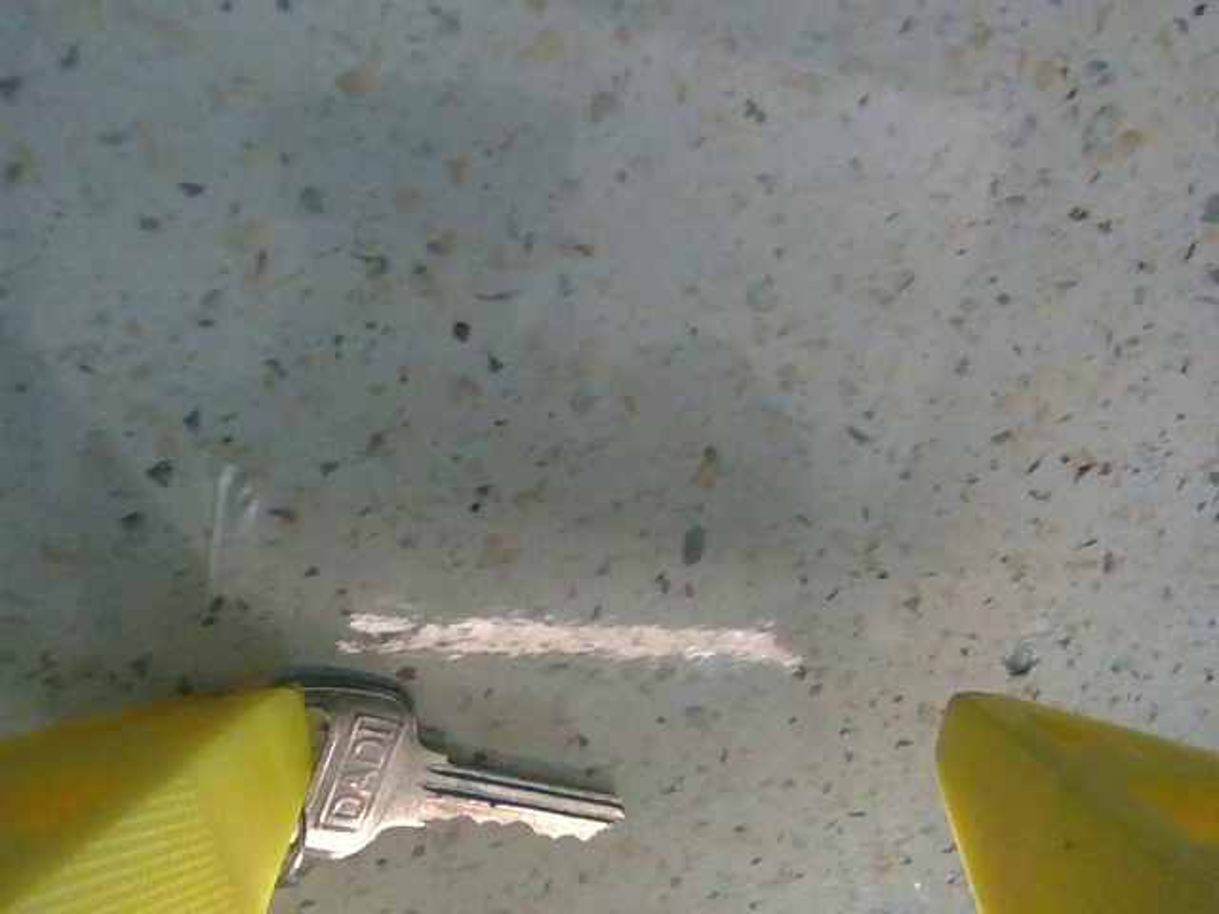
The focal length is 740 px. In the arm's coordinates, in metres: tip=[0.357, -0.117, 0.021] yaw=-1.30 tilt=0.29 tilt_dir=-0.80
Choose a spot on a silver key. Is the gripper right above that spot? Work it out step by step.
Silver key: pixel (448, 785)
Where the gripper would land: (599, 675)
Offset right in the image ≈ -0.022 m
Offset up in the image ≈ -0.015 m
Image right, in the arm's axes = (cos(yaw), sin(yaw)) = (cos(-1.30), sin(-1.30)) = (0.267, -0.964)
Image up, in the arm's axes = (-sin(yaw), cos(yaw)) = (0.964, 0.267)
Move = offset right · image right + offset up · image up = -0.022 · (0.267, -0.964) + (-0.015) · (0.964, 0.267) = (-0.020, 0.017) m
Goal = tip + move = (0.357, -0.117) + (-0.020, 0.017) = (0.337, -0.100) m
Length of the move = √((-0.020)² + 0.017²) = 0.026 m
Lined up (within 0.02 m)? 0.026 ≥ 0.02, so no
